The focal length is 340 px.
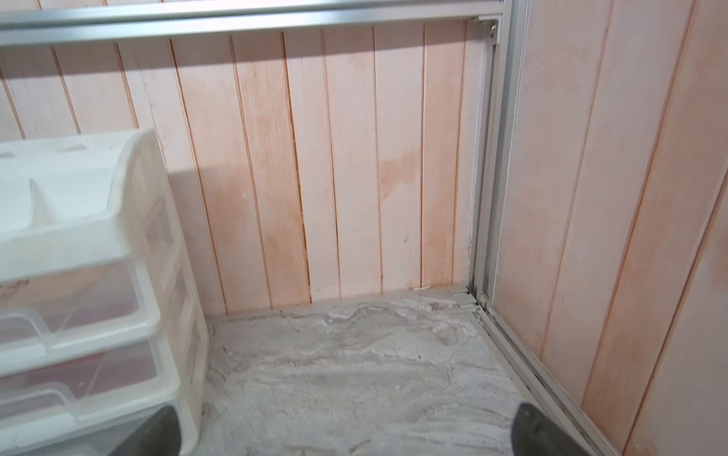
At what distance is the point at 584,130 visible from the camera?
1.165 ft

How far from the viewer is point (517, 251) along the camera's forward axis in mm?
479

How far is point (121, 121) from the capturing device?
445 millimetres

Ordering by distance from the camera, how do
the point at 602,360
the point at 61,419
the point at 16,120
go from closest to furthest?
1. the point at 61,419
2. the point at 602,360
3. the point at 16,120

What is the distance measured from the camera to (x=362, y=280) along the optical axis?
1.794 feet

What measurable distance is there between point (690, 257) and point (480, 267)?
0.286m

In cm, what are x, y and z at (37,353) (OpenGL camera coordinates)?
(-25.8, -9.3, -25.5)

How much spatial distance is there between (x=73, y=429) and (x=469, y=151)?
53.3cm

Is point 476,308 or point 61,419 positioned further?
point 476,308

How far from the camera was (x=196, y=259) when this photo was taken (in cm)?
50.9

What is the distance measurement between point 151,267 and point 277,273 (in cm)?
25.4

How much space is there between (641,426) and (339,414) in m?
0.280

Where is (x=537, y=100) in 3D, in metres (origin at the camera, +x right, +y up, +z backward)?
(0.207, 0.143, -0.419)

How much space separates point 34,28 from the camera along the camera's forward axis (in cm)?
36.7

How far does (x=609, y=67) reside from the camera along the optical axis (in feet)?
1.053

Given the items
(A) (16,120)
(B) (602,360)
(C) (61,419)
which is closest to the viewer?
(C) (61,419)

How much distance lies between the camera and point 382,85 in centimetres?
46.1

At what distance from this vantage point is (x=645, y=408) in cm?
31.3

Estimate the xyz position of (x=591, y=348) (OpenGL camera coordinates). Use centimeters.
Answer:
(23.9, -11.9, -36.8)

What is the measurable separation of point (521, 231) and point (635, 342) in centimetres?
17.9

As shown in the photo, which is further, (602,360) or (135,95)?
(135,95)

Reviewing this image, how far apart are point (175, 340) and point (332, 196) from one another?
0.890 ft

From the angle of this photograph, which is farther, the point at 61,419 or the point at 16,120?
the point at 16,120
